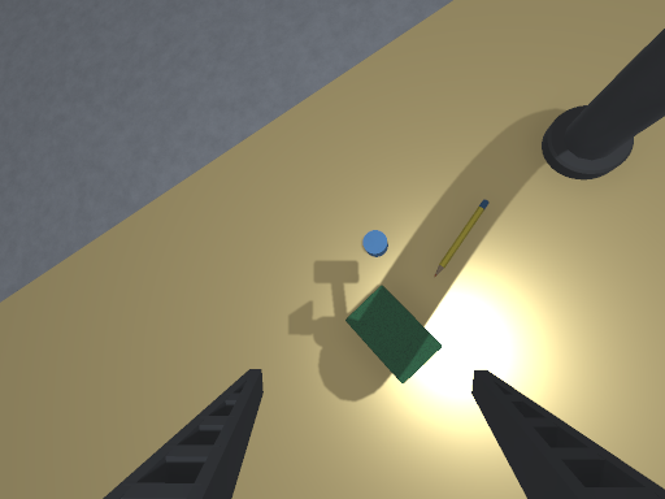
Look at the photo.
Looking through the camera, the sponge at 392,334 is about 37.0 cm away.
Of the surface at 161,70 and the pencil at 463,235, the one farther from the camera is the surface at 161,70.
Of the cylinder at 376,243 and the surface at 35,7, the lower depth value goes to the cylinder at 376,243.
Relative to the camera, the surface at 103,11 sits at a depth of 158.3 cm.
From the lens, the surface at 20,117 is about 156.4 cm away.
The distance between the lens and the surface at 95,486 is 44.7 cm.
